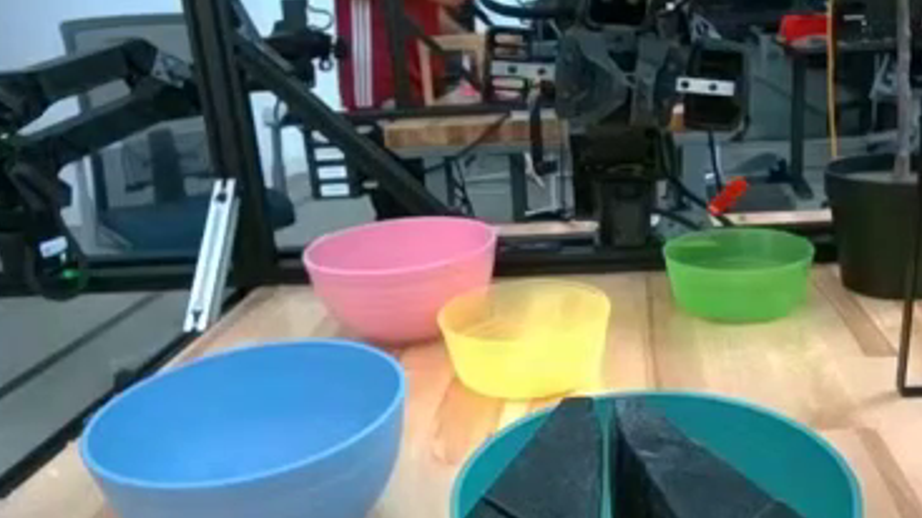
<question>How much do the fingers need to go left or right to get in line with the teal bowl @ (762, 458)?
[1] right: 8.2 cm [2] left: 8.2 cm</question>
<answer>[1]</answer>
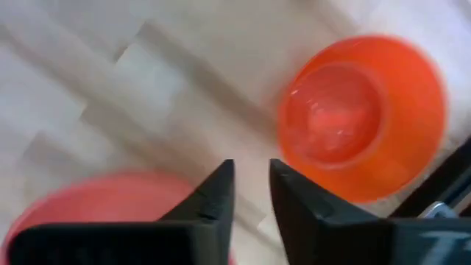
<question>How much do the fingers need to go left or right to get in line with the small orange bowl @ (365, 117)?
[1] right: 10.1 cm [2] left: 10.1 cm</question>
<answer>[1]</answer>
